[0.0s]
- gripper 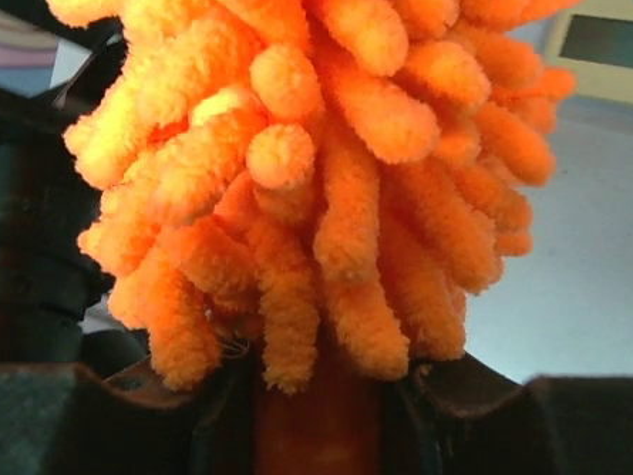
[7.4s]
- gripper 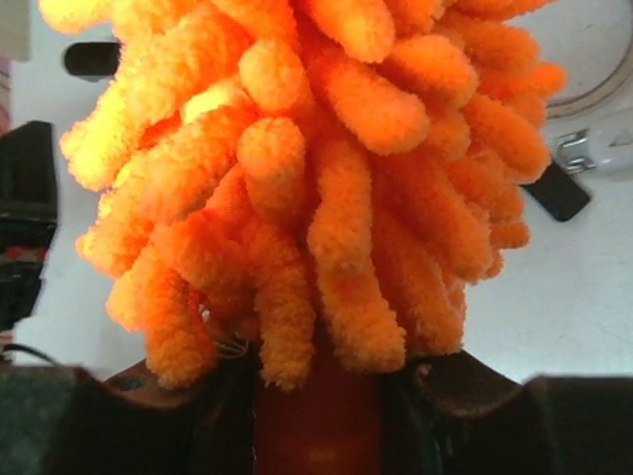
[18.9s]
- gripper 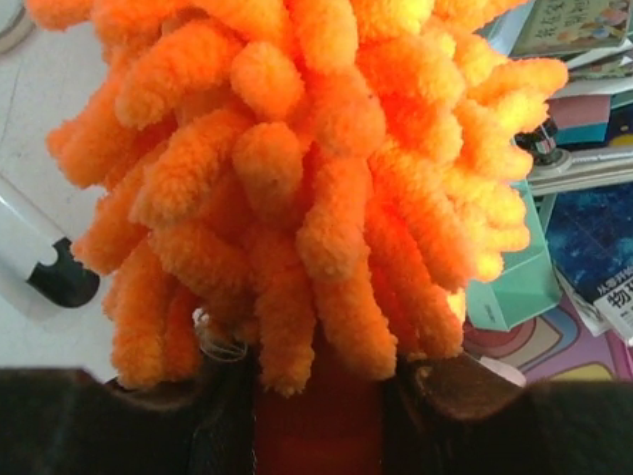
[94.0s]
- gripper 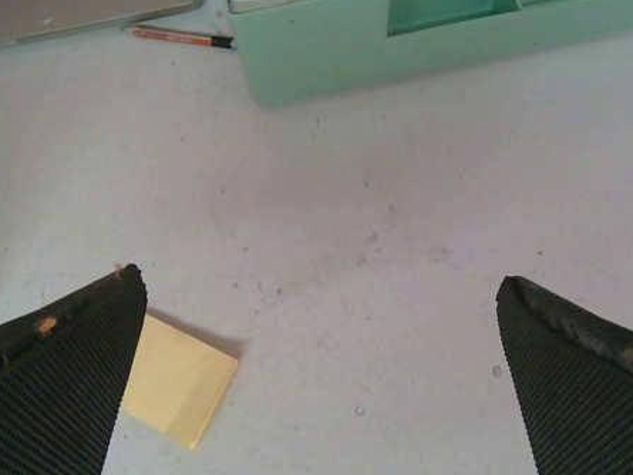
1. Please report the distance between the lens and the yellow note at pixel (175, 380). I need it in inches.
12.1
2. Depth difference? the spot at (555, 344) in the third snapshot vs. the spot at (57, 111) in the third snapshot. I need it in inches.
14.9
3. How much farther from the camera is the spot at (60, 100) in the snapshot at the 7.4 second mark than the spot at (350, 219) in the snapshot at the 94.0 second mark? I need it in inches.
9.2
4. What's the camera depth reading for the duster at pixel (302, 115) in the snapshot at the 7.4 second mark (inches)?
3.3
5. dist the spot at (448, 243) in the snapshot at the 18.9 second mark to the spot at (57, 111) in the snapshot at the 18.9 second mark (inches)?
10.2
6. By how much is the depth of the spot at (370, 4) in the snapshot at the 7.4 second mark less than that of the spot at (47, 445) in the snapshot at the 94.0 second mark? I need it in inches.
0.9
